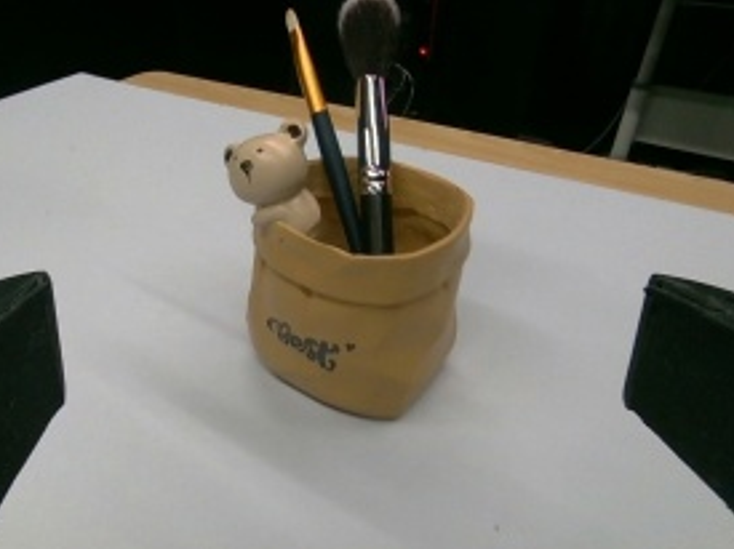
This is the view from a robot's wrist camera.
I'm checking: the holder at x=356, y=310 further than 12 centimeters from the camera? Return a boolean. true
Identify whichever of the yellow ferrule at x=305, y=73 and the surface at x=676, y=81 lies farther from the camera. the surface at x=676, y=81
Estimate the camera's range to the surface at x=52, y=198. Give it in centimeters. 36.3 centimeters
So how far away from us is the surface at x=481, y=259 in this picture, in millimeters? 322 millimeters
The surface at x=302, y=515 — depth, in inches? 7.6 inches
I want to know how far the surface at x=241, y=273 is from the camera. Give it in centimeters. 30.3 centimeters
